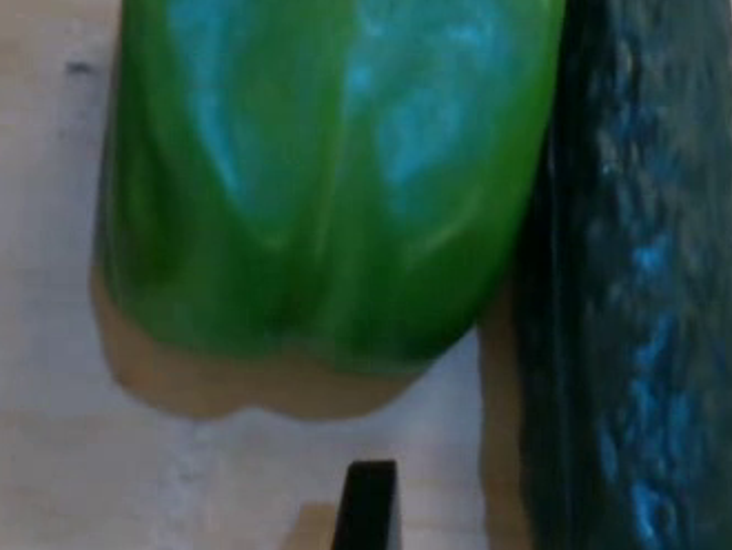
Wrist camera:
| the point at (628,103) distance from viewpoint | 0.20m |
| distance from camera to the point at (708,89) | 0.21m |
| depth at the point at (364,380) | 0.23m |
